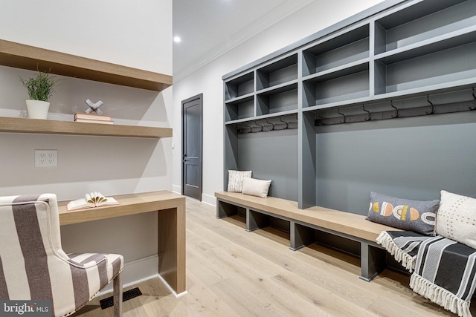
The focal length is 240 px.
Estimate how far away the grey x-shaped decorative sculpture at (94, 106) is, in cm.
182.7
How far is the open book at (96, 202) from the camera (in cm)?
159.6
